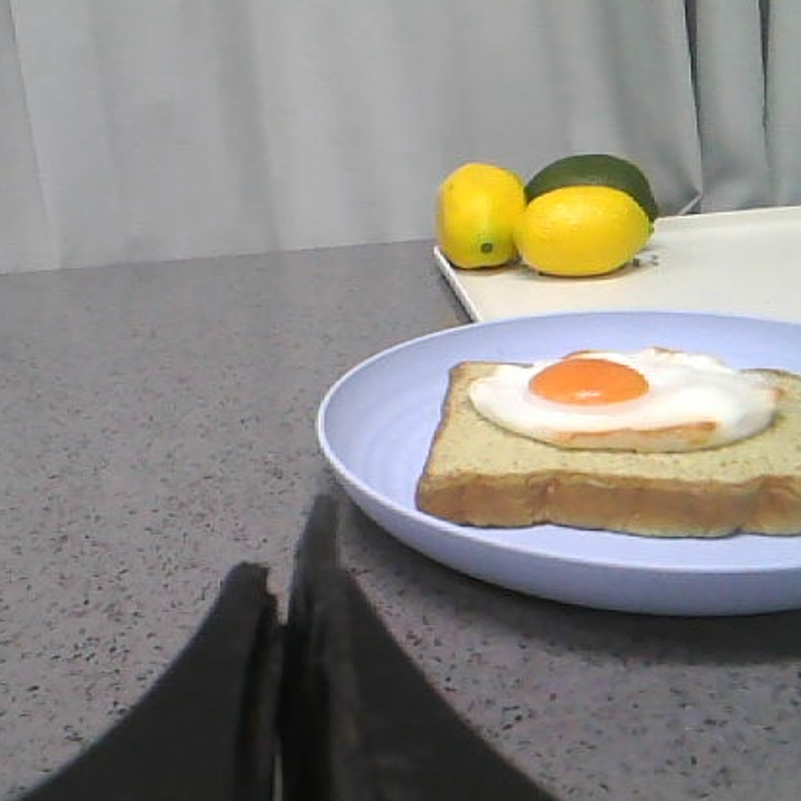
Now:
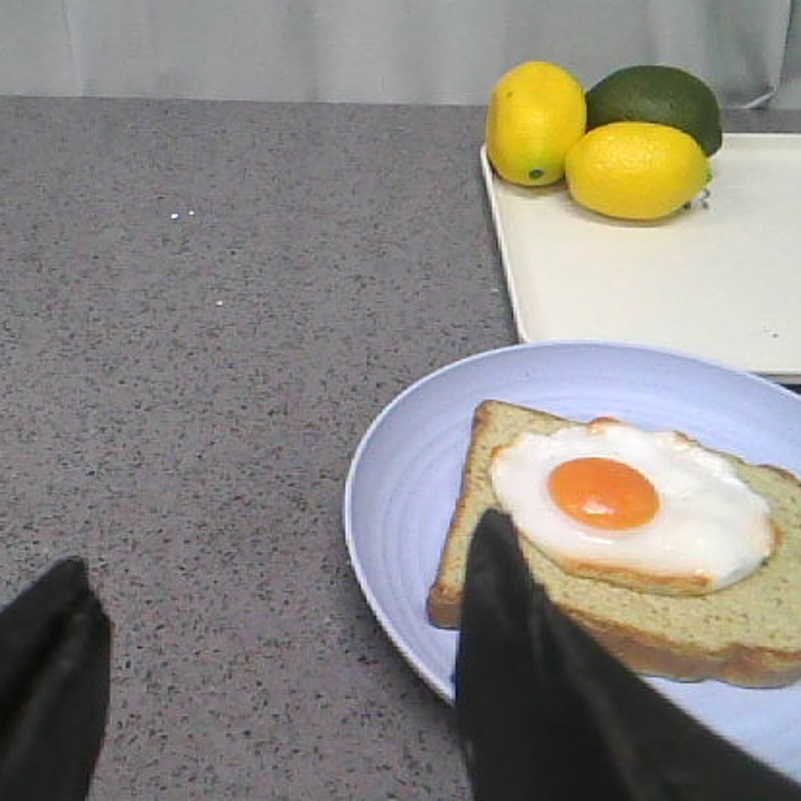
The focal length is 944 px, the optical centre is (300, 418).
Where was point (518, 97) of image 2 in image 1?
[459, 186]
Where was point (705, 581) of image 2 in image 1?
[712, 426]
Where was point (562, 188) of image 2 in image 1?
[516, 264]
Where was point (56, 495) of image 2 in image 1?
[15, 495]
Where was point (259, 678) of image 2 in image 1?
hidden
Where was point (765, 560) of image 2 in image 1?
[773, 418]
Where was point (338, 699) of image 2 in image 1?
hidden
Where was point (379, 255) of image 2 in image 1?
[345, 322]
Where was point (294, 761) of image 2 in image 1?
hidden
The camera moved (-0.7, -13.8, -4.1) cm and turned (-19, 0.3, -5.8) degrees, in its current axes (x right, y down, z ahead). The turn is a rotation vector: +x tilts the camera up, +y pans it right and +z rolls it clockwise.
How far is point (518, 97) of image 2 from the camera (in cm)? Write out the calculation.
In image 1: (459, 186)
Lens distortion: small
With the camera's turn undone = (459, 186) rotated by (19, -0.3, 5.8) degrees = (521, -168)
Shift in y = -168 - 97 = -265 px
Pixels from centre = -168 - 418 = -586 px
Depth = (focal length × move down - pixels from centre × move ahead) / shift = (944 × (-13.8) - (-586) × (-4.1)) / (-265) = (-13027.2 - 2402.6) / (-265) = -15429.8 / (-265) = 58.2 cm
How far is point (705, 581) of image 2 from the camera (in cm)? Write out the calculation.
In image 1: (712, 426)
Lens distortion: small
With the camera's turn undone = (712, 426) rotated by (19, -0.3, 5.8) degrees = (738, 148)
Shift in y = 148 - 581 = -433 px
Pixels from centre = 148 - 418 = -270 px
Depth = (focal length × move down - pixels from centre × move ahead) / shift = (944 × (-13.8) - (-270) × (-4.1)) / (-433) = (-13027.2 - 1107) / (-433) = -14134.2 / (-433) = 32.6 cm
